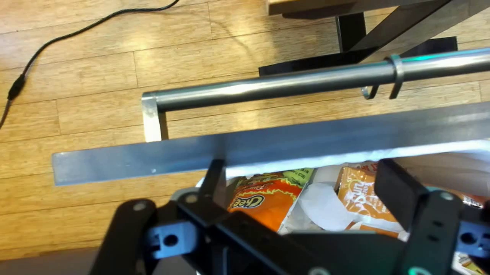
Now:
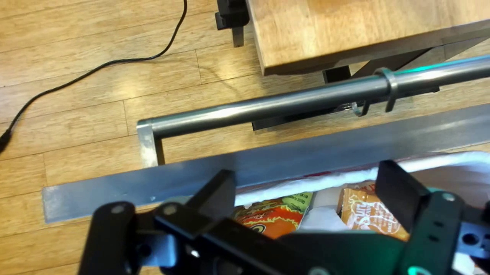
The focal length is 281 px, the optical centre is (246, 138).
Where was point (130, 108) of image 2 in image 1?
[140, 60]
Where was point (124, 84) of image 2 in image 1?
[135, 35]
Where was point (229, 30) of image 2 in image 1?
out of view
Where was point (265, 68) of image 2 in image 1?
[270, 5]
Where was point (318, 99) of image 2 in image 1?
moved
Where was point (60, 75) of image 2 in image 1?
[71, 22]
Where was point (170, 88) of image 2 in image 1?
[180, 42]
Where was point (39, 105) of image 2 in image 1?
[51, 52]
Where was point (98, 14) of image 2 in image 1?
out of view
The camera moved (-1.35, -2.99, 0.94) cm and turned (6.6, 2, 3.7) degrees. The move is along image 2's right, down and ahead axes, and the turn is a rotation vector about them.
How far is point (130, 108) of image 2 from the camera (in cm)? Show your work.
In image 1: (140, 60)
Lens distortion: small
Corrected for the turn = (140, 60) rotated by (-6.6, -2, -3.7) degrees = (128, 100)
Disparity in y = 100 - 108 = -8 px, too small to triangulate
Depth by eye: about 103.3 cm
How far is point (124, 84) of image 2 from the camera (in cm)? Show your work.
In image 1: (135, 35)
Lens distortion: small
Corrected for the turn = (135, 35) rotated by (-6.6, -2, -3.7) degrees = (122, 77)
Disparity in y = 77 - 84 = -7 px, too small to triangulate
Depth by eye: about 104.0 cm
